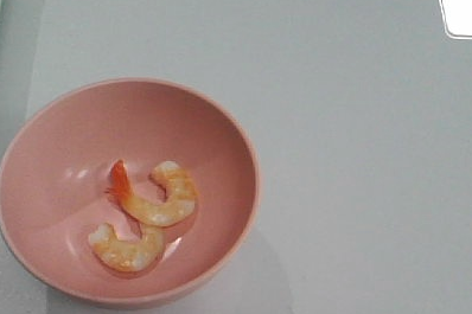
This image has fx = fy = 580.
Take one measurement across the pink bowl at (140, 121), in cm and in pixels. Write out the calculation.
Real span ≈ 13.1 cm
Opposite edges: (11, 144), (243, 237)
Span in pixels = √((243 − 11)² + (237 − 144)²) = 250 px
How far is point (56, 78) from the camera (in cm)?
40.9
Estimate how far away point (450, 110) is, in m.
0.385
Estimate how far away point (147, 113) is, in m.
0.337
